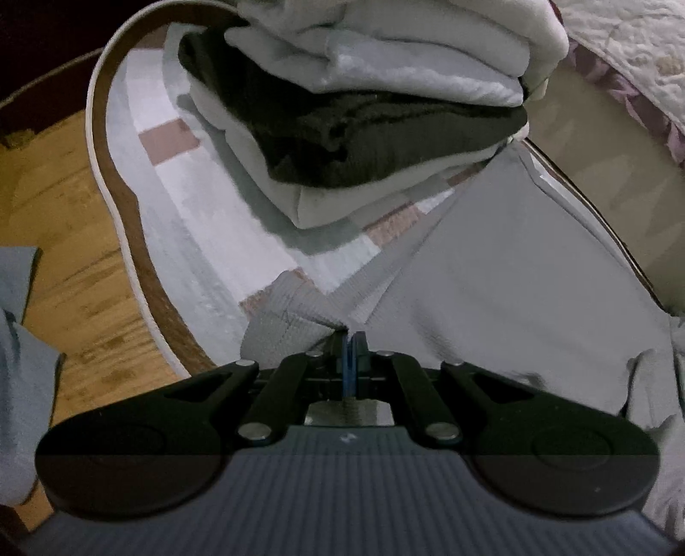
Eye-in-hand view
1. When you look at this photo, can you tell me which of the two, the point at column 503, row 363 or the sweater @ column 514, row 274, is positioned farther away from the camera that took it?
The sweater @ column 514, row 274
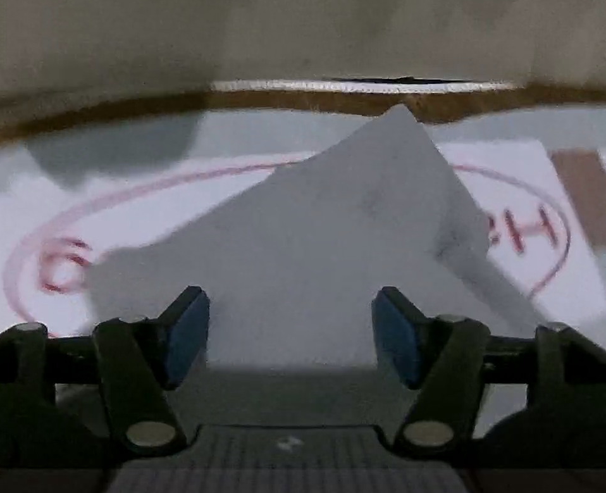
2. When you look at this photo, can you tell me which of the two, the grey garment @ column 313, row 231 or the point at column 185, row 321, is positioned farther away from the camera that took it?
The grey garment @ column 313, row 231
